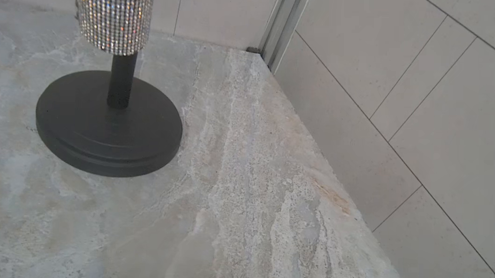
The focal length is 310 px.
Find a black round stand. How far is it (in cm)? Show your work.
Pixel: (108, 122)
Endpoints: (48, 147), (169, 99)
Apparent size = √((169 − 48)² + (147 − 99)²) = 130 px
True size ≈ 11.0 cm
Depth = focal length × true size / apparent size = 310 × 11.0 / 130 = 26.2 cm
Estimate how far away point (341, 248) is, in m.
0.28
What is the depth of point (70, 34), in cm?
34.6
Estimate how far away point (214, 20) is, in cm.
45.2
